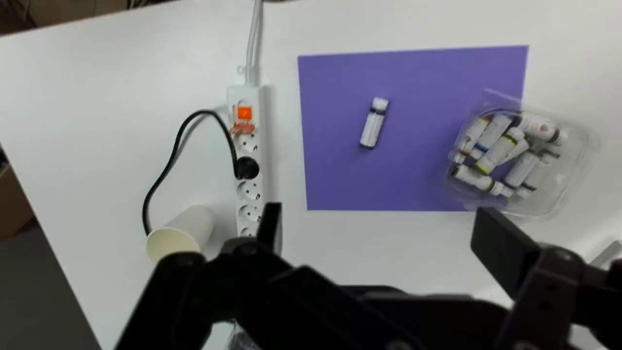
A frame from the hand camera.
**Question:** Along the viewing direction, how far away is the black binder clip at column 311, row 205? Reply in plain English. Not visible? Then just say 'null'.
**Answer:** null

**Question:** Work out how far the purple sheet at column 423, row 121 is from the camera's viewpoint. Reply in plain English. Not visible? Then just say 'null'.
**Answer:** 54.8 cm, roughly.

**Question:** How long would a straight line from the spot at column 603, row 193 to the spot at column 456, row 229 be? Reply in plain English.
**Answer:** Around 22.7 cm.

